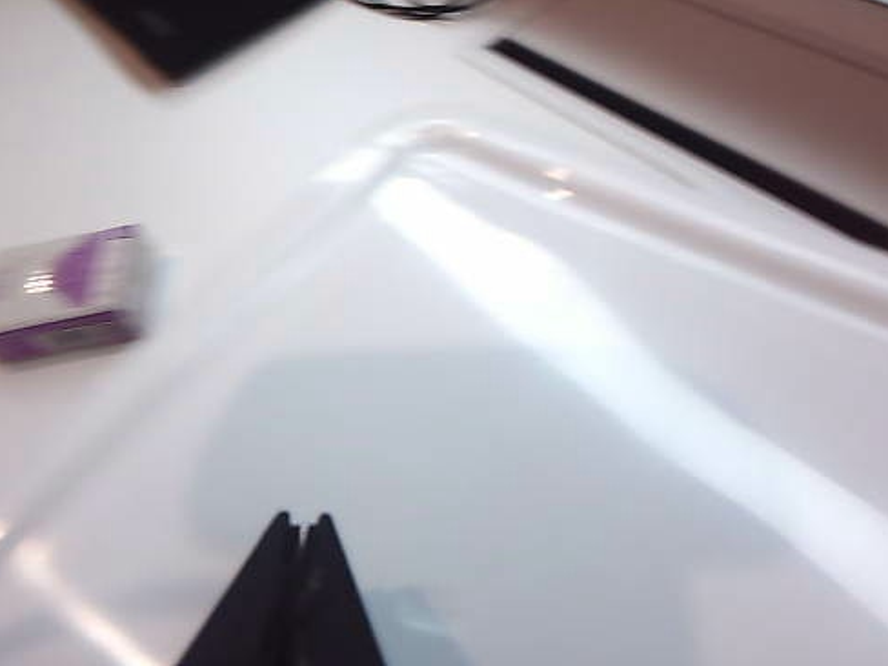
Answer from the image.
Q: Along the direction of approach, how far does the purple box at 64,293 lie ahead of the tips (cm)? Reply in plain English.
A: The forward distance from the fingertips along the approach axis to the purple box at 64,293 is 23 cm.
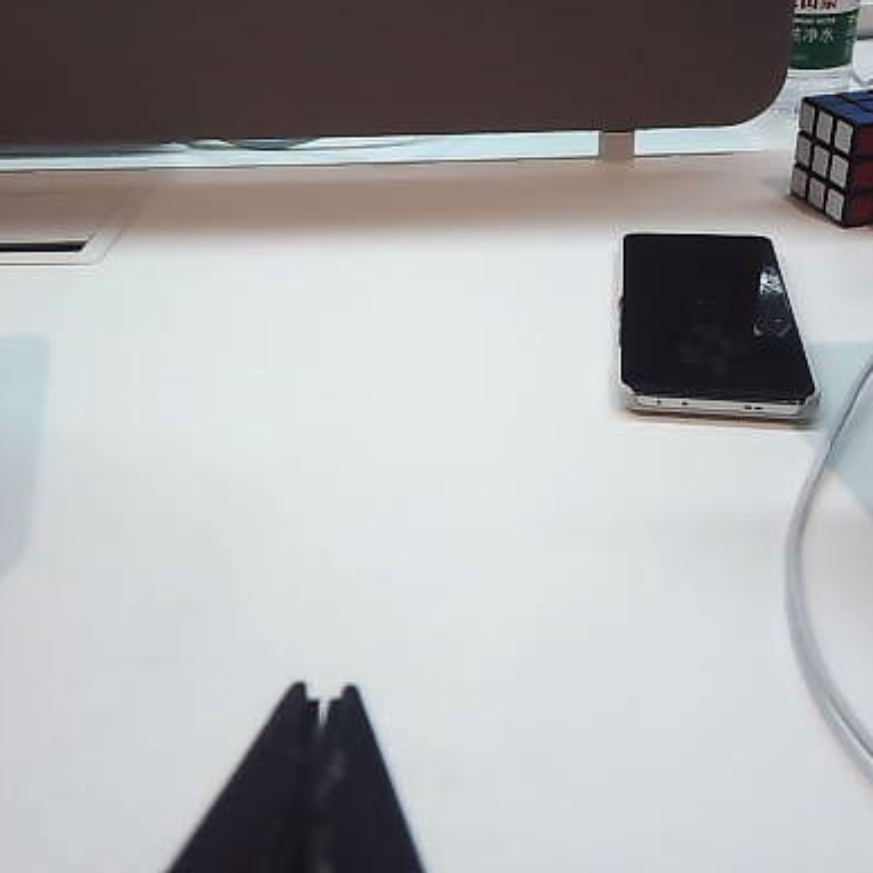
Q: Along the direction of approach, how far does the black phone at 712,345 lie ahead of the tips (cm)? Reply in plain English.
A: The forward distance from the fingertips along the approach axis to the black phone at 712,345 is 30 cm.
